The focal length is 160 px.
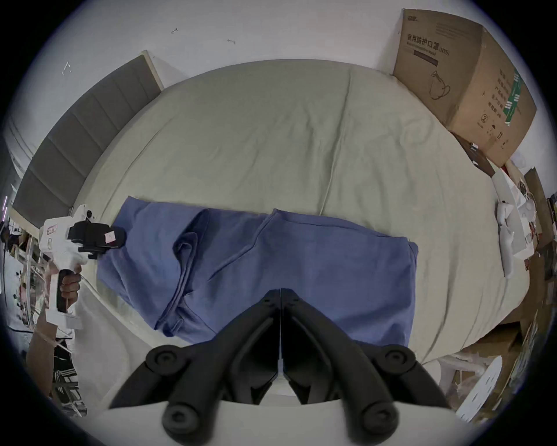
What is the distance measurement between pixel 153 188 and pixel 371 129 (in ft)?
1.452

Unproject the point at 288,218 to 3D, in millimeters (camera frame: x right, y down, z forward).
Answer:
(12, -6, 193)

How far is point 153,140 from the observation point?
33.4 centimetres

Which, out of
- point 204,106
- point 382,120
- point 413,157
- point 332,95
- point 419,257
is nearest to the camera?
point 419,257

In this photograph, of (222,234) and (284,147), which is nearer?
(222,234)

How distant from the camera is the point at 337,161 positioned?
23.1cm

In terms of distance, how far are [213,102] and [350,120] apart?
387mm

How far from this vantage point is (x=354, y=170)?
0.731 ft

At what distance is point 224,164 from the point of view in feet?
0.819

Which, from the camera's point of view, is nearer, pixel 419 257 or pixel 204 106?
pixel 419 257

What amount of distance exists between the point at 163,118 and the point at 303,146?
1.665ft

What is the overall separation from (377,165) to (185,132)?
414 millimetres

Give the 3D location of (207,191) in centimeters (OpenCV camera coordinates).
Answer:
(-10.6, -4.8, 23.1)

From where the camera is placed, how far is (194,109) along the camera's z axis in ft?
1.230

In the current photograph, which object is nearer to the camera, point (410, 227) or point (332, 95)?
point (410, 227)

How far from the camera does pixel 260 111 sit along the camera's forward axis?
12.31 inches

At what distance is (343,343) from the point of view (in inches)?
1.91

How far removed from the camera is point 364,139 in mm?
251

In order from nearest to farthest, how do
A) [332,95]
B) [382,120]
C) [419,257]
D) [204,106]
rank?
[419,257]
[382,120]
[332,95]
[204,106]

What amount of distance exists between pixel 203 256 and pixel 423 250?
28.8 cm

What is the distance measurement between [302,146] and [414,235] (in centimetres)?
21.7

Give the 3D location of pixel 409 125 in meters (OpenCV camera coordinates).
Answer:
(0.329, -0.244, 0.277)

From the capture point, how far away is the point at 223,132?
29.2 centimetres
